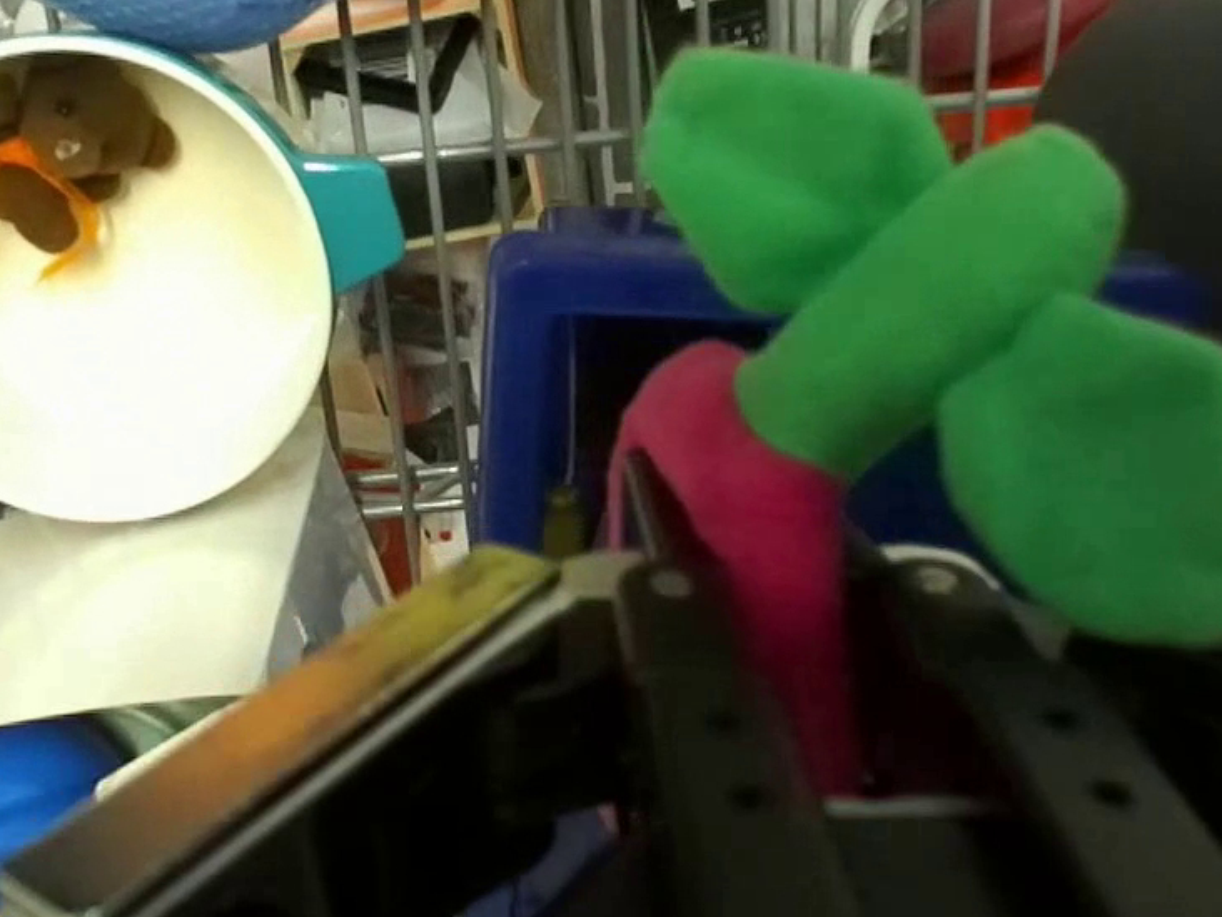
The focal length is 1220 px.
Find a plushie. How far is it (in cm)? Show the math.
Position in the image: (922, 259)
Opposite edges: (702, 52), (1050, 609)
Apparent size = sqrt((1050 - 702)**2 + (609 - 52)**2) = 657 px
True size ~ 6.9 cm
Depth = focal length * true size / apparent size = 1220 * 6.9 / 657 = 12.8 cm
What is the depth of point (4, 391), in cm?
35.1
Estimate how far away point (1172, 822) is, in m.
0.084
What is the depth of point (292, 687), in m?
0.109
